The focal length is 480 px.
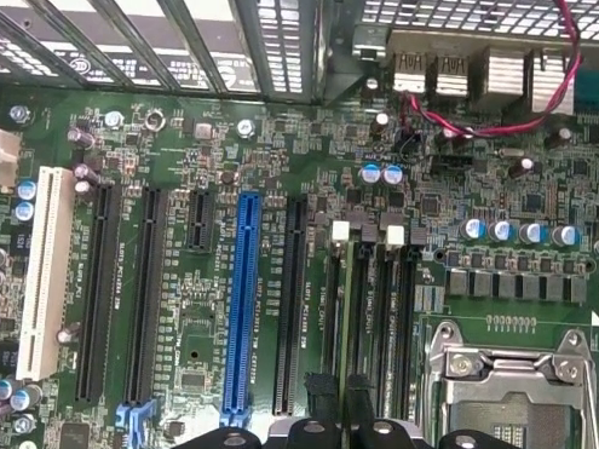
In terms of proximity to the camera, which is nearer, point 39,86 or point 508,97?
point 508,97

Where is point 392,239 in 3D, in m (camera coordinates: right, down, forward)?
(0.037, 0.006, 0.188)

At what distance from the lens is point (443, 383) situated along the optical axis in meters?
0.198

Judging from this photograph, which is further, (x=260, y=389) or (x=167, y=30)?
(x=260, y=389)

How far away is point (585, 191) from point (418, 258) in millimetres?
85

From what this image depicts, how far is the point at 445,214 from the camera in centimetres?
20.7

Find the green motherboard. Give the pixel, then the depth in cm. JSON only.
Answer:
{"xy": [497, 161], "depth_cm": 20.8}

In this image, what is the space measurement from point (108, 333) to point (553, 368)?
190mm

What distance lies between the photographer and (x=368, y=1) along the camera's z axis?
159 millimetres

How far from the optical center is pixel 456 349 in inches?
7.87

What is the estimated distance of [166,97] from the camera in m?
0.213

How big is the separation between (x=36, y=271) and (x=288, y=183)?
0.109 metres

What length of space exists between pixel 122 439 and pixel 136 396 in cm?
2.1

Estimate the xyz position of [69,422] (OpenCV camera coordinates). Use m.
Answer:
(-0.097, 0.084, 0.204)

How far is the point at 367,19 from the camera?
172 millimetres

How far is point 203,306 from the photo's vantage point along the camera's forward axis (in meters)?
0.206

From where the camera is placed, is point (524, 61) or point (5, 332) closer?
point (524, 61)

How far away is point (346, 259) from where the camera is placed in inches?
8.02
